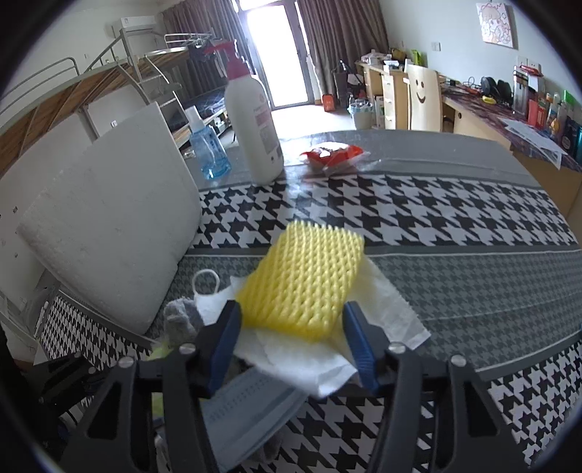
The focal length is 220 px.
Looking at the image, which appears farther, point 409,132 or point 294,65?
point 294,65

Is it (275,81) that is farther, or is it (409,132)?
(275,81)

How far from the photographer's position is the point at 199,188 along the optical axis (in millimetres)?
341

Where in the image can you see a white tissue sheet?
(393, 309)

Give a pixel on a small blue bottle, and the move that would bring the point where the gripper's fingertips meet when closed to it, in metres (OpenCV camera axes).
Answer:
[209,145], offset (-0.129, -0.196, 0.178)

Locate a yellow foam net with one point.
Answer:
(306,280)

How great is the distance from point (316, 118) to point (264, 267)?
3020mm

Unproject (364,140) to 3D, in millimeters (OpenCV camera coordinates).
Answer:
(125, -183, 336)

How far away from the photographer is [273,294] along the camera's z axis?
0.120m

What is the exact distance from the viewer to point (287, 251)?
0.148 meters

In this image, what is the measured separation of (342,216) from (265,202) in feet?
0.331

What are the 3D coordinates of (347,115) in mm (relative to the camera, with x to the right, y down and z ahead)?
(739, -1756, 2511)

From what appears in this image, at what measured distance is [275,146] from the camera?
0.856 ft

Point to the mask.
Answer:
(247,408)

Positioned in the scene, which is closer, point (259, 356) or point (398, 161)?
point (259, 356)

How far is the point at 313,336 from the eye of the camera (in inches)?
3.98

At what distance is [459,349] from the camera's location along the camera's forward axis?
0.377 feet

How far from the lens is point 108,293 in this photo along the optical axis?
129mm

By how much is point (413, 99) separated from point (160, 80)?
200.3cm

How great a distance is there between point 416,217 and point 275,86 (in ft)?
12.575

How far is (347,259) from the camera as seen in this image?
0.142m
